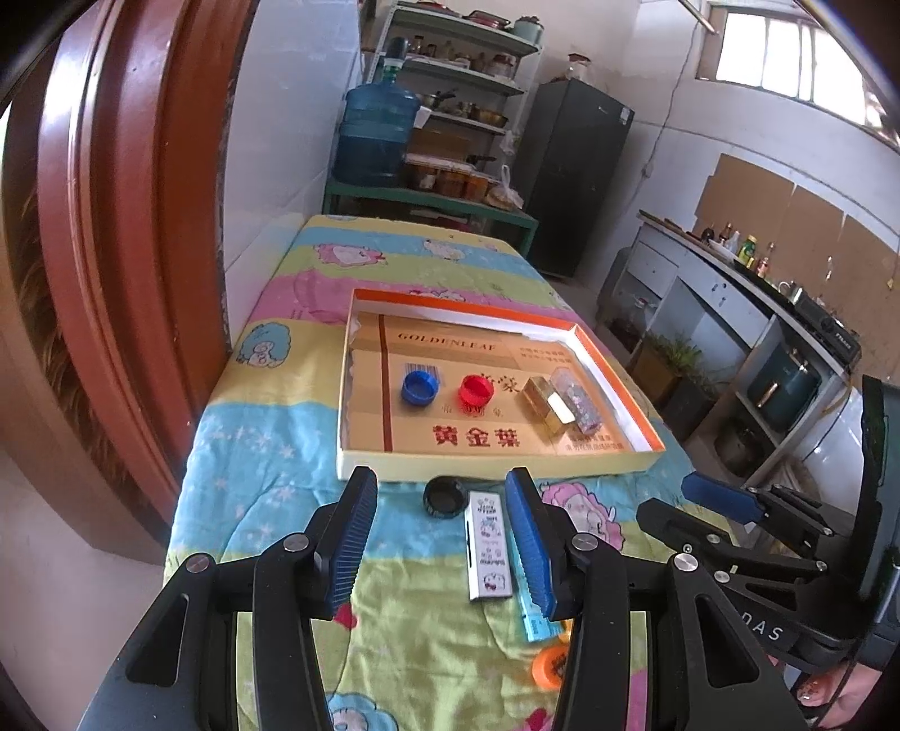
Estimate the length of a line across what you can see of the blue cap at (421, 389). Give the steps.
Actual size ≈ 3.0 cm
Edge pixels: (403, 380), (435, 396)
Size in pixels = √((435 − 403)² + (396 − 380)²) = 36 px
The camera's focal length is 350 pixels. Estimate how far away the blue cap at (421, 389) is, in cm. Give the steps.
Depth = focal length × actual size / size in pixels = 350 × 3.0 / 36 = 29.2 cm
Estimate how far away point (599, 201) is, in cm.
203.1
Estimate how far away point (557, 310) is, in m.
0.555
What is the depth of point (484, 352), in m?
0.383
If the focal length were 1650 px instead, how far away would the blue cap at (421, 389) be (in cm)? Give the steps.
Depth = focal length × actual size / size in pixels = 1650 × 3.0 / 36 = 137.5 cm
